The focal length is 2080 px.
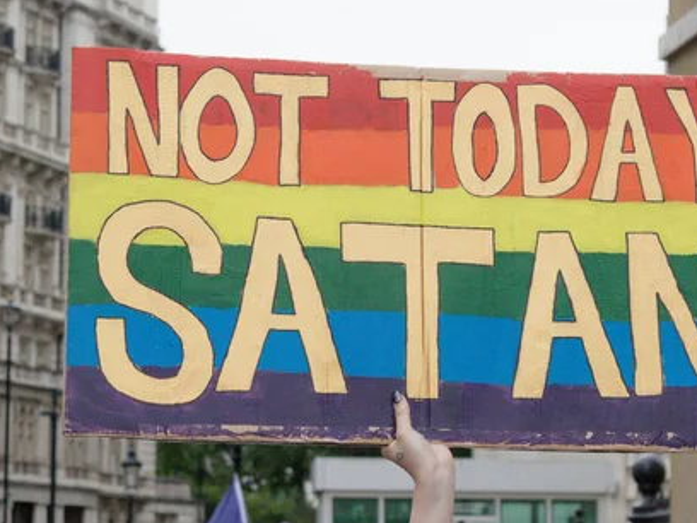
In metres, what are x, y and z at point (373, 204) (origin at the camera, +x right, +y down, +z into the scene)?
(0.06, -0.13, 4.86)

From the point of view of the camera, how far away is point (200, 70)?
15.9 ft

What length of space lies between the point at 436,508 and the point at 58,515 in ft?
250

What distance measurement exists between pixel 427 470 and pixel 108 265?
1.55m

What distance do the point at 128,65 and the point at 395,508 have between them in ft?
120

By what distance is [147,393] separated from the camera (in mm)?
4619

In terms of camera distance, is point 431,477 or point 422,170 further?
point 422,170

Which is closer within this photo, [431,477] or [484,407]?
[431,477]

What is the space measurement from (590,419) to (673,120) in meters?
0.78

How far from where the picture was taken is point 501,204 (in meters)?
4.88

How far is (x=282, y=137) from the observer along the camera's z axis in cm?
490

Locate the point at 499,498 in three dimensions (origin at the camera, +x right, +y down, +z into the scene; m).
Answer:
(2.74, 4.28, 37.54)

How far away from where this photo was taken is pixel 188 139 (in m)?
4.83

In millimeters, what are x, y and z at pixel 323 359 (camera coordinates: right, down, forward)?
(-57, 224, 4745)

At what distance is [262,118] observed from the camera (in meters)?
4.90

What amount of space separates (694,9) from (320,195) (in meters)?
7.05

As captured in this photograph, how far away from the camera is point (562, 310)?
16.1ft

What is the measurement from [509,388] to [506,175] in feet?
1.67

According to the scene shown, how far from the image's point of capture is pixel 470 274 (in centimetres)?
478

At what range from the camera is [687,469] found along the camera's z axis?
1151 centimetres

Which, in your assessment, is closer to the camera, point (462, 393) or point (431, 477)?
point (431, 477)
